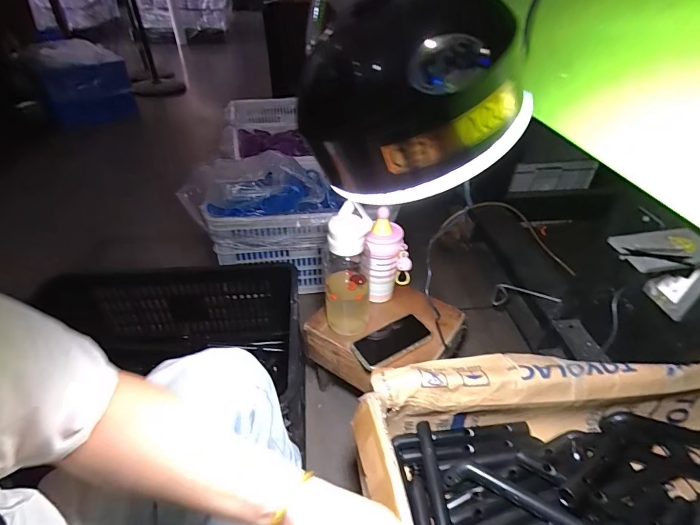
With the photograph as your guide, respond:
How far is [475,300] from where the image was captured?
1345 mm

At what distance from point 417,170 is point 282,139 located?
1343 mm

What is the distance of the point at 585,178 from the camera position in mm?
1332

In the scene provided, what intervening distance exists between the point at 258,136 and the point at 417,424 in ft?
3.760

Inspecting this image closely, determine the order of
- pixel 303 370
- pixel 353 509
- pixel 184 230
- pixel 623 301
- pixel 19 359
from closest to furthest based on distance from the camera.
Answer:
pixel 19 359 < pixel 353 509 < pixel 623 301 < pixel 303 370 < pixel 184 230

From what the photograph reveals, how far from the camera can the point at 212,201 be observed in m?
1.000

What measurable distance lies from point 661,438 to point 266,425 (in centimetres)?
64.7

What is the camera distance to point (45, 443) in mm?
273

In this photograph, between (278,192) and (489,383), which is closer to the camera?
(489,383)

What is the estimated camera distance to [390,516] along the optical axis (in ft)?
1.043

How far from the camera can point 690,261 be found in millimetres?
489

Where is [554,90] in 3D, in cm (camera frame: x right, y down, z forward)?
(20.6, -17.3, 37.9)

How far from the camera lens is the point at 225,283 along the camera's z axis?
842 millimetres

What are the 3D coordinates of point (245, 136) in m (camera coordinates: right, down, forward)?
(-0.393, -0.470, 1.403)

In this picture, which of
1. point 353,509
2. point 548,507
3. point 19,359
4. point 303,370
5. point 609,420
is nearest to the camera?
point 19,359

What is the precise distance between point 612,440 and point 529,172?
3.279 ft

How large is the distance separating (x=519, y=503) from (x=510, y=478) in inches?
1.40

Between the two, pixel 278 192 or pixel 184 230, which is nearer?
pixel 278 192

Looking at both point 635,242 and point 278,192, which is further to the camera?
point 278,192

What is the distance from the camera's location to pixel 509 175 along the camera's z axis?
1.357 metres

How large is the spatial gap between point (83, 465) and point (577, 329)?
2.962 feet

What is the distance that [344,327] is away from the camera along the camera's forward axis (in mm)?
788

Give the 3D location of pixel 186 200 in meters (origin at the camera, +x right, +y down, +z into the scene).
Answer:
(-0.447, -0.168, 1.023)
